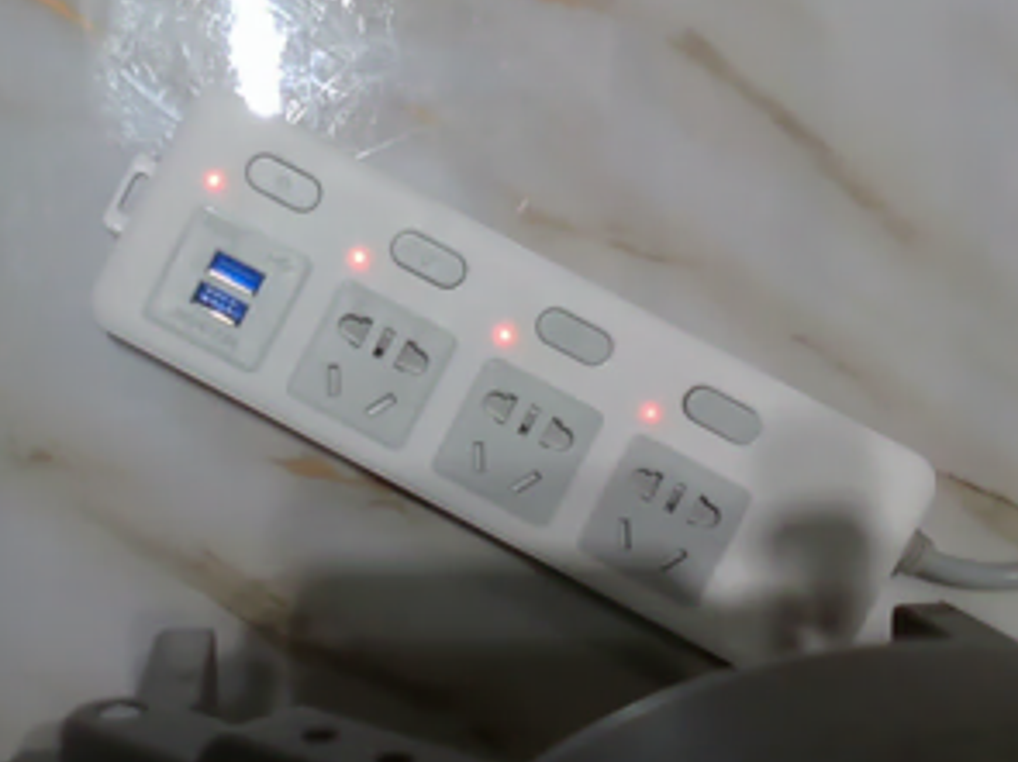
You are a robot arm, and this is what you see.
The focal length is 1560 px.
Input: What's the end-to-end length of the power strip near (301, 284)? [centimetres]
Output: That's around 22.5 centimetres.
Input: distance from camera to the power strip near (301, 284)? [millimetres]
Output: Looks like 398 millimetres.
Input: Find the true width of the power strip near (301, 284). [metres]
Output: 0.068 metres, roughly.
